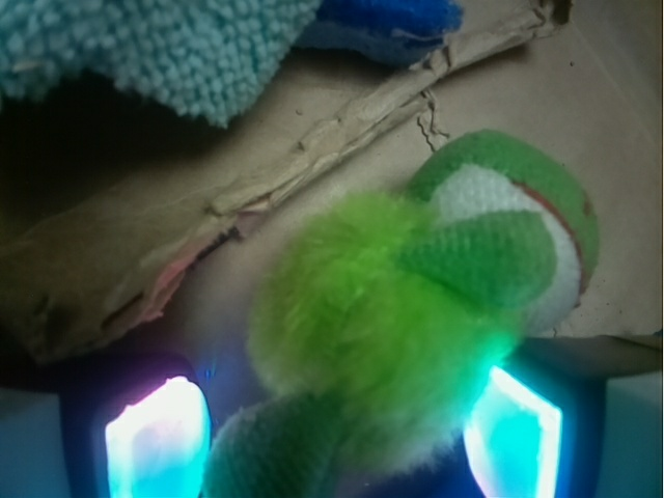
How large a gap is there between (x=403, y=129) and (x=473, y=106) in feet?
0.07

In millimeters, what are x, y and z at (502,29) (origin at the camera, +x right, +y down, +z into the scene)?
(44, -53, 76)

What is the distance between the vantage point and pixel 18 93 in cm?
2.8

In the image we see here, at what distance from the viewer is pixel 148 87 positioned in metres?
0.04

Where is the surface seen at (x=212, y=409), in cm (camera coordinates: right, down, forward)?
(-2.1, 3.1, 6.8)

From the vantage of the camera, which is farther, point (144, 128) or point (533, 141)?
point (533, 141)

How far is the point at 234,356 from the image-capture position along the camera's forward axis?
0.222 ft

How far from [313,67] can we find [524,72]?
0.06m

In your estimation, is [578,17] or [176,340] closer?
[176,340]

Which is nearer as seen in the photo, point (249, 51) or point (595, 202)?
point (249, 51)

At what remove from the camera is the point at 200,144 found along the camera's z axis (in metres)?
0.06

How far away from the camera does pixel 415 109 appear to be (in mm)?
75

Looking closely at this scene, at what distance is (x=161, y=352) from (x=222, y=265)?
0.066ft

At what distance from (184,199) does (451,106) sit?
6.3 centimetres

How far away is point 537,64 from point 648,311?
7.6 centimetres

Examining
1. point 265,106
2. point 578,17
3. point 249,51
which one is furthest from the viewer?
point 578,17

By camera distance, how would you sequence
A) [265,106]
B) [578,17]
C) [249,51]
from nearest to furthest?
[249,51], [265,106], [578,17]

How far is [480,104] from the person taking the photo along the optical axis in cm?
8.1

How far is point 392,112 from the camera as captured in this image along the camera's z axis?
71 mm

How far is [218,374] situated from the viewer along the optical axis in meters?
0.07

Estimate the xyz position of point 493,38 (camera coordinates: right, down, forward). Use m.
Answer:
(0.041, -0.049, 0.074)

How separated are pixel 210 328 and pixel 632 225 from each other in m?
0.11

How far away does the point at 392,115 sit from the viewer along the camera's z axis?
0.07 meters
